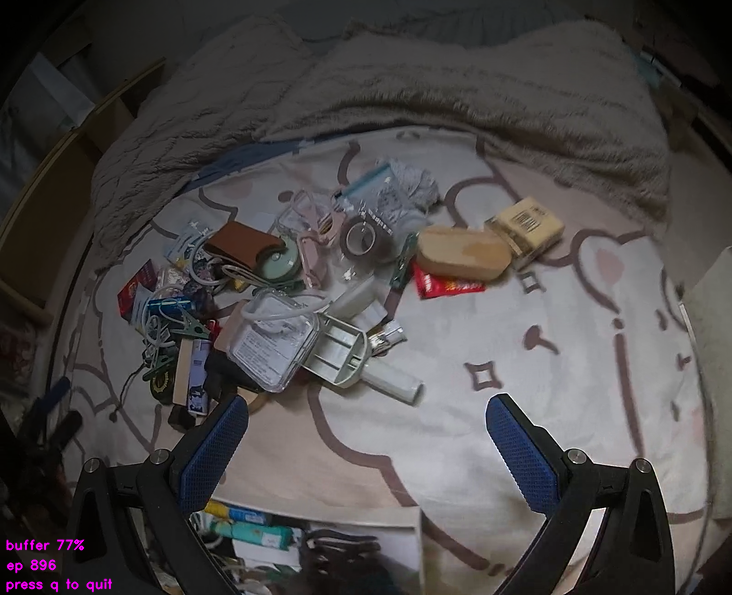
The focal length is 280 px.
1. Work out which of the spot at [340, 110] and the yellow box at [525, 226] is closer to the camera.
yellow box at [525, 226]
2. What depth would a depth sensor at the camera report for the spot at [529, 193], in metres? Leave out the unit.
0.281
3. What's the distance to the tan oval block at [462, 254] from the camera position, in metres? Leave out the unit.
0.240
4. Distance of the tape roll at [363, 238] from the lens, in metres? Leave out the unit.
0.257
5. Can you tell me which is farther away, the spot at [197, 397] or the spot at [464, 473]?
spot at [197, 397]
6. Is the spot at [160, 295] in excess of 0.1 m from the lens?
yes
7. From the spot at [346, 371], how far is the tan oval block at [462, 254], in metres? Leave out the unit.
0.144
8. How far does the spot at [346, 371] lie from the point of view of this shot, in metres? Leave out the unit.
0.223
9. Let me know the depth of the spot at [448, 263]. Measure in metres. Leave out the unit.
0.238
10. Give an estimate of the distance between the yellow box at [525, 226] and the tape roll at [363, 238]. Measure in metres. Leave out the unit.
0.165
